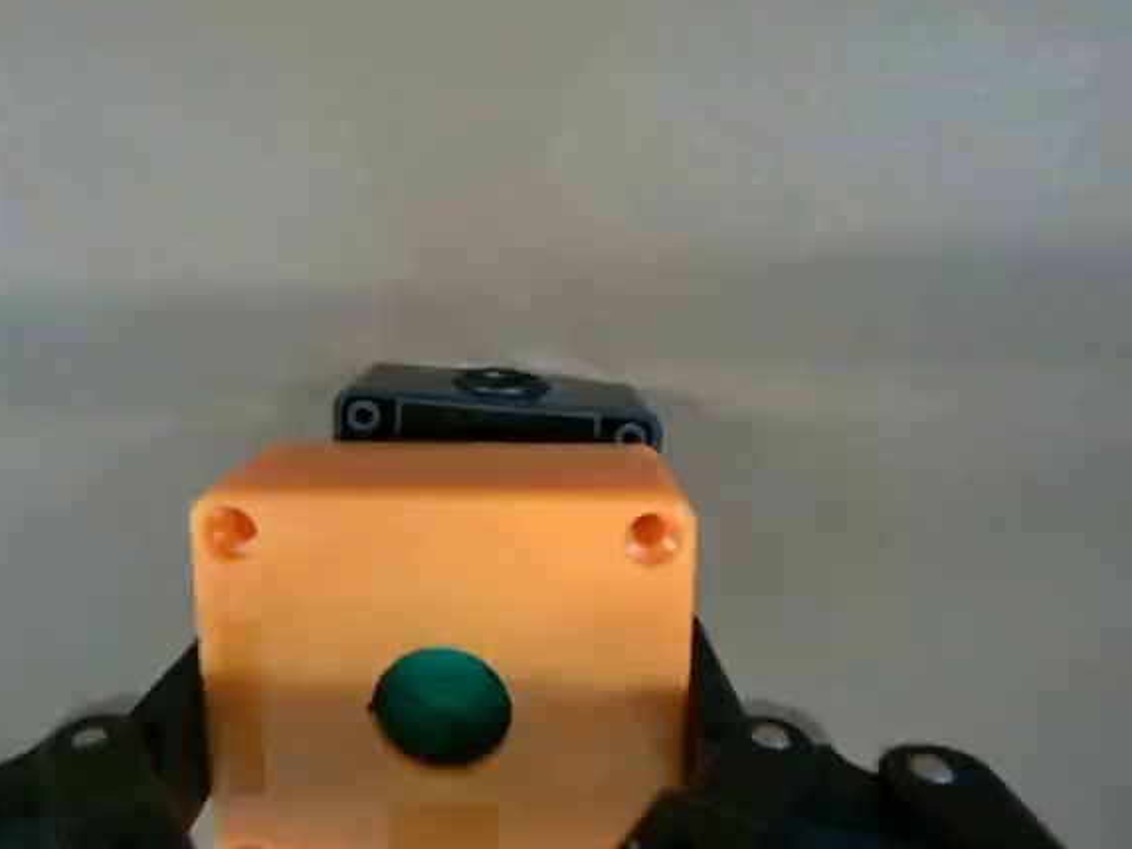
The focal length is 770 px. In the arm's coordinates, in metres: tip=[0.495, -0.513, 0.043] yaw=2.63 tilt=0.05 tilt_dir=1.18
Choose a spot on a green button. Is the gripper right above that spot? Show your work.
Green button: pixel (440, 705)
Going straight down, the gripper lands at: (461, 633)
Error right in the picture ≈ 0.000 m
Error up in the picture ≈ 0.009 m, after correcting for the viewing angle (in raw pixels, the point is below the landing spot)
Picture right, in the arm's axes = (cos(yaw), sin(yaw)) = (cos(2.63), sin(2.63)) = (-0.872, 0.490)
Picture up, in the arm's axes = (-sin(yaw), cos(yaw)) = (-0.490, -0.872)
Move = error right × picture right + error up × picture up = 0.000 × (-0.872, 0.490) + 0.009 × (-0.490, -0.872) = (-0.004, -0.008) m
New position = tip + move = (0.495, -0.513) + (-0.004, -0.008) = (0.491, -0.521) m
Distance to move = √((-0.004)² + (-0.008)²) = 0.009 m
Lined up (within 0.02 m)? 0.009 < 0.02, so yes
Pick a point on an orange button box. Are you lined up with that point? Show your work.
Orange button box: pixel (444, 580)
Going straight down, the gripper lands at: (461, 633)
Error right in the picture ≈ 0.000 m
Error up in the picture ≈ 0.029 m
Picture right, in the arm's axes = (cos(yaw), sin(yaw)) = (cos(2.63), sin(2.63)) = (-0.872, 0.490)
Picture up, in the arm's axes = (-sin(yaw), cos(yaw)) = (-0.490, -0.872)
Move = error right × picture right + error up × picture up = 0.000 × (-0.872, 0.490) + 0.029 × (-0.490, -0.872) = (-0.014, -0.025) m
New position = tip + move = (0.495, -0.513) + (-0.014, -0.025) = (0.481, -0.538) m
Distance to move = √((-0.014)² + (-0.025)²) = 0.029 m
Lined up (within 0.02 m)? 0.029 ≥ 0.02, so no
